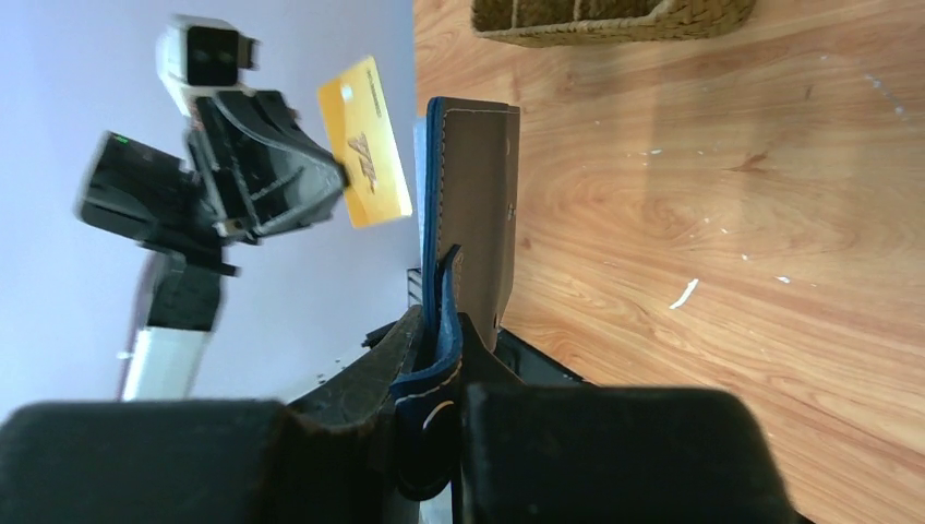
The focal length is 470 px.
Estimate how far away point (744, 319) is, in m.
0.294
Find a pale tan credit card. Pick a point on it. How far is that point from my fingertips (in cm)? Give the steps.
Where the fingertips would meet: pixel (439, 316), depth ≈ 14.9 cm
Pale tan credit card: pixel (351, 98), depth ≈ 25.7 cm
Forward = object depth − fingertip depth = 25.7 − 14.9 = 10.8 cm
Right of the fingertips ≈ -5.2 cm
Down from the fingertips ≈ -10.6 cm
Distance = √(forward² + right² + down²) = √(10.8² + (-5.2)² + (-10.6)²) = 16.0 cm
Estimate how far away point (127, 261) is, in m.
0.714
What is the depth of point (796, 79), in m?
0.253
